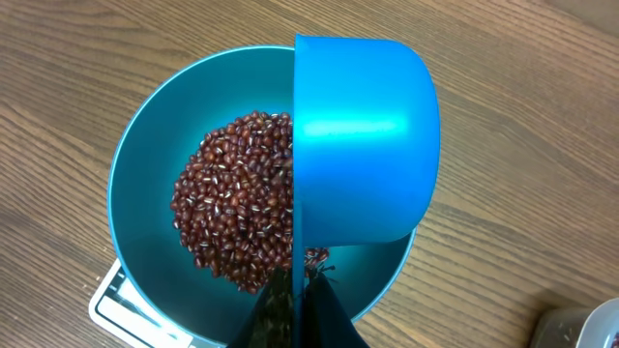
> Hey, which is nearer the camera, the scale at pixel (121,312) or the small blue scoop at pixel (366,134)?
Should be the small blue scoop.
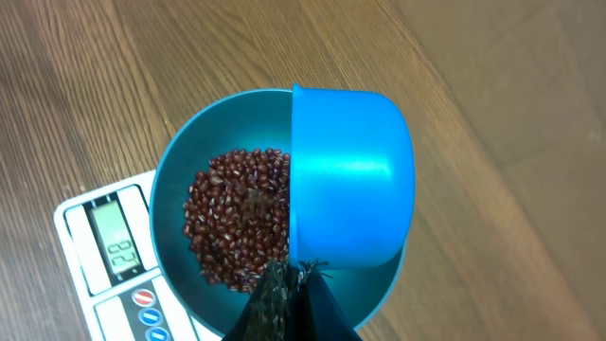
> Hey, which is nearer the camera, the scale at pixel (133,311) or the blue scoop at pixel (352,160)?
Should be the blue scoop.
